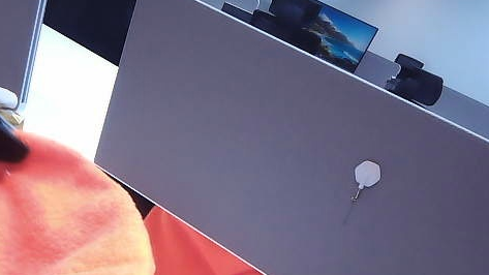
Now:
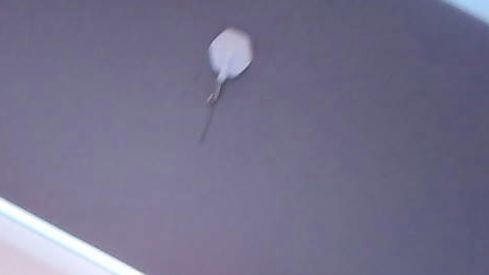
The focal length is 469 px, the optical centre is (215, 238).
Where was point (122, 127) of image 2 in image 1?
[293, 213]
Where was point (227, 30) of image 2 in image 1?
[365, 161]
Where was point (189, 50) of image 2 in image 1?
[341, 170]
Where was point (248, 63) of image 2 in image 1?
[378, 179]
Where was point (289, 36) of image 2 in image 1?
[405, 166]
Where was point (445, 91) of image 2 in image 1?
out of view
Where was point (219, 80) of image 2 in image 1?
[359, 188]
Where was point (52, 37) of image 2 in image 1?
[259, 160]
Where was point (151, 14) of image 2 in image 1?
[320, 151]
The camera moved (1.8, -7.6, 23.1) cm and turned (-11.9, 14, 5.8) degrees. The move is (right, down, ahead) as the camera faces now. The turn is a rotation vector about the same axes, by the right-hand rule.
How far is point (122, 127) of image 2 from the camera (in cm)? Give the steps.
Match in image 1: (293, 213)
Lens distortion: small
Without the rotation = (293, 213) rotated by (11.9, -14, -5.8) degrees = (170, 111)
Disparity in x = 170 - 122 = 48 px
Pixels from centre = 170 - 215 = -45 px
Depth = (focal length * move right - pixels from centre * move ahead) / disparity = (469 * 1.8 - (-45) * 23.1) / 48 = (844.2 - (-1039.5)) / 48 = 1883.7 / 48 = 39.2 cm
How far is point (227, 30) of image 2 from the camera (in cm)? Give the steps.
Match in image 1: (365, 161)
Lens distortion: small
Without the rotation = (365, 161) rotated by (11.9, -14, -5.8) degrees = (237, 52)
Disparity in y = 52 - 30 = 22 px
Pixels from centre = 52 - 238 = -186 px
Depth = (focal length * move down - pixels from centre * move ahead) / disparity = (469 * (-7.6) - (-186) * 23.1) / 22 = (-3564.4 - (-4296.6)) / 22 = 732.2 / 22 = 33.3 cm
